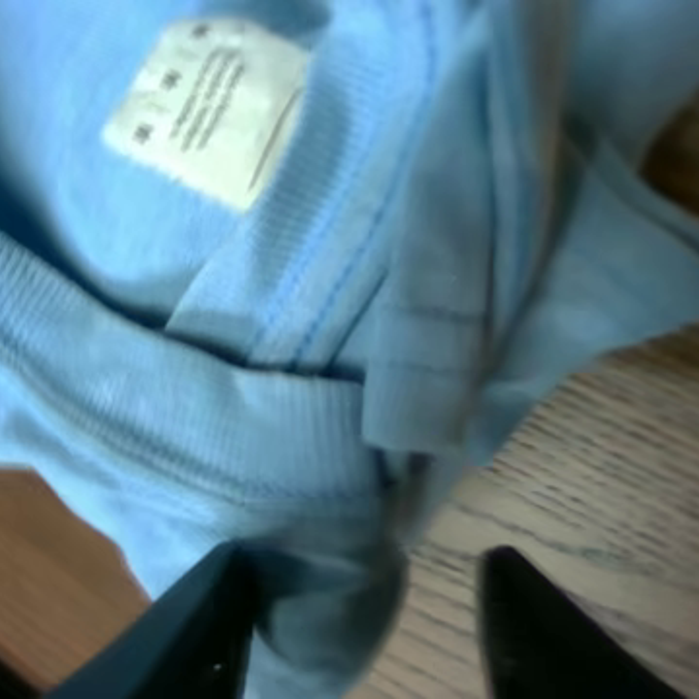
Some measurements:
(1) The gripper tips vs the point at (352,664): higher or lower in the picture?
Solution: In the picture, the gripper tips appear higher than the point at (352,664).
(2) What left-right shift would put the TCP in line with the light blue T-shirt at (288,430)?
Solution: Looks like 10 mm to the left.
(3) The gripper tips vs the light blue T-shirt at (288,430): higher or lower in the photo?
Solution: In the photo, the gripper tips appear lower than the light blue T-shirt at (288,430).
